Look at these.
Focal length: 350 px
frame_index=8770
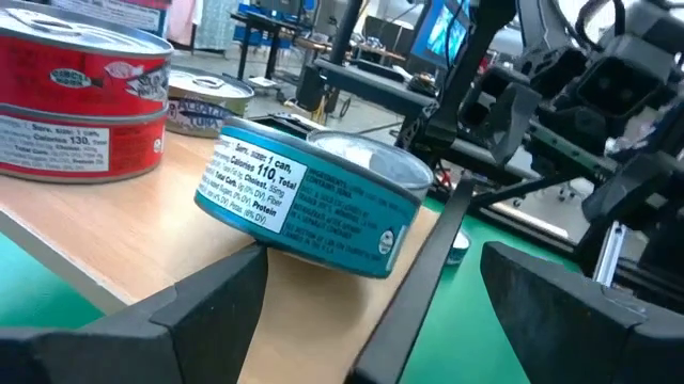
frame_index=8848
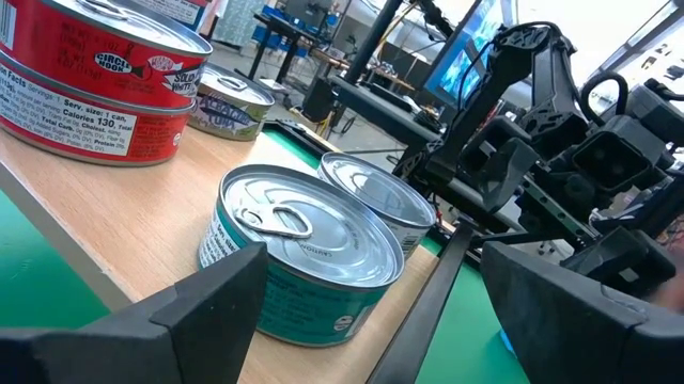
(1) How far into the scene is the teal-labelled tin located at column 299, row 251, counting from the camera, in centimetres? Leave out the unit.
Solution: 12.8
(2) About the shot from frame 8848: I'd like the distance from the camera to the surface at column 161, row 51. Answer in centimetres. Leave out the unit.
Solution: 15.1
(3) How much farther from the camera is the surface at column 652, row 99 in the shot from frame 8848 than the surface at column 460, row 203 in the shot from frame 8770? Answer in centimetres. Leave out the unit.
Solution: 12.1
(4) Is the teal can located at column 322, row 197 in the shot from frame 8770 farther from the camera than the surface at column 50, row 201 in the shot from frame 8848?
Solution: No.
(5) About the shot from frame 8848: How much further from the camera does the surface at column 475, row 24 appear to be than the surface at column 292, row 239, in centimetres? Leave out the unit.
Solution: 86.2
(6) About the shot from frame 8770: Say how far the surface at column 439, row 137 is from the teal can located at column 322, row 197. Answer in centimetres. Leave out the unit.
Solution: 61.7
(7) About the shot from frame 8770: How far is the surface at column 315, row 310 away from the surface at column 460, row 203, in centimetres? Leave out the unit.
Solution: 10.2
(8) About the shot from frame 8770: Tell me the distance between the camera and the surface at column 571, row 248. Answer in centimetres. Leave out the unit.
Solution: 66.8
